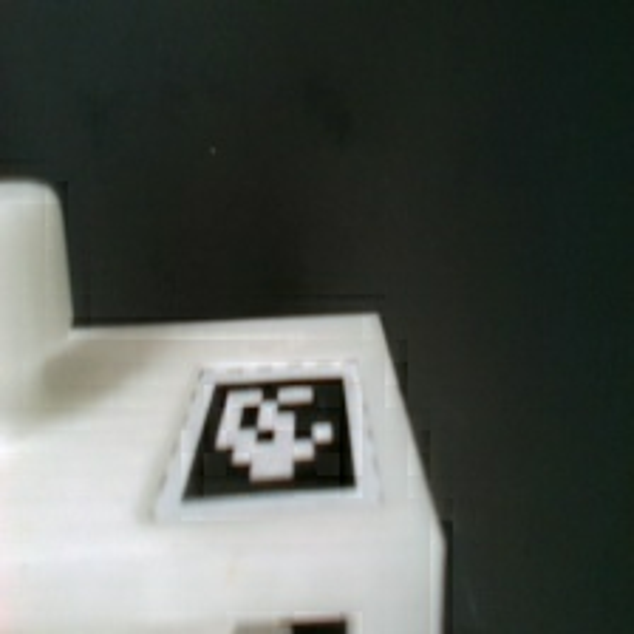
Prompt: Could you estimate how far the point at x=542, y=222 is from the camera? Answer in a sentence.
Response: The camera sees the point at x=542, y=222 at a depth of 13.5 cm.

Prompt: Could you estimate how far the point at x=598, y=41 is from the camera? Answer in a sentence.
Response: The camera sees the point at x=598, y=41 at a depth of 12.6 cm.

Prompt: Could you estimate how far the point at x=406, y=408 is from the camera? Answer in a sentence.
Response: The camera sees the point at x=406, y=408 at a depth of 14.5 cm.

